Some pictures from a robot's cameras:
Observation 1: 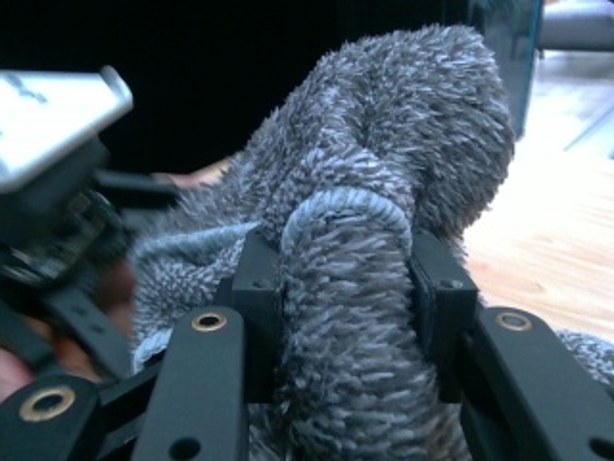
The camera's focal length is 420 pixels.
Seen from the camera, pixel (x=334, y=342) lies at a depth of 2.8 inches.
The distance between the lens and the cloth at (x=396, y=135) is 3.7 inches.
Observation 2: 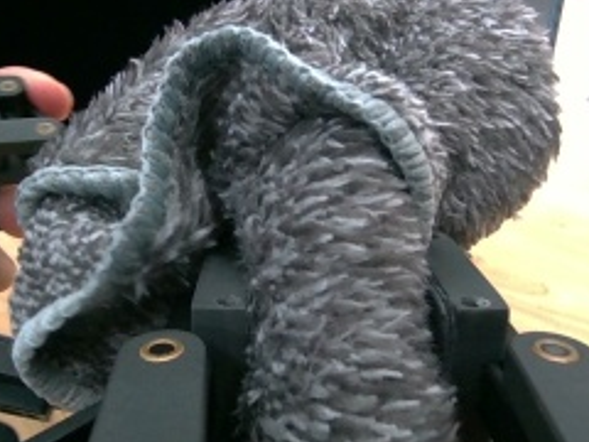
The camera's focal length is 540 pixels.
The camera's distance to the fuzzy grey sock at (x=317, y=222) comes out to 2.9 inches.
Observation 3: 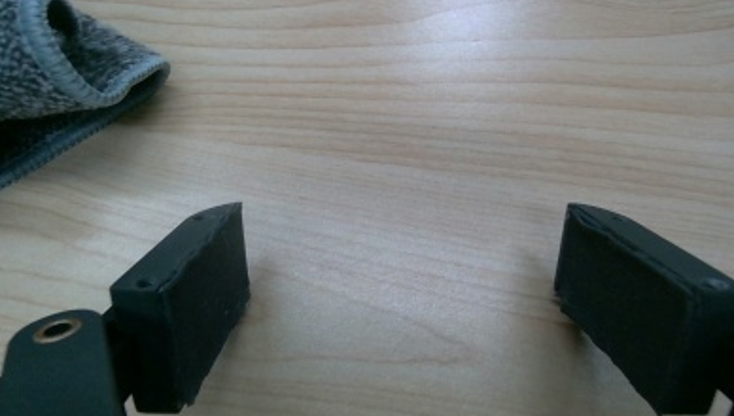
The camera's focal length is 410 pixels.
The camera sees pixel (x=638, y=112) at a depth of 5.2 inches.
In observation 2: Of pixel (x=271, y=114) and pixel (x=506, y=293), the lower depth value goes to pixel (x=271, y=114).
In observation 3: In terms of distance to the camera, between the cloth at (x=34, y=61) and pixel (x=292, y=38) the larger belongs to pixel (x=292, y=38).
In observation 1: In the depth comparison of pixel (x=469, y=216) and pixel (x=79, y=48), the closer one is pixel (x=469, y=216).
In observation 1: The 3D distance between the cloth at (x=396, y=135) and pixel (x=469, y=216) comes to 1.1 inches.
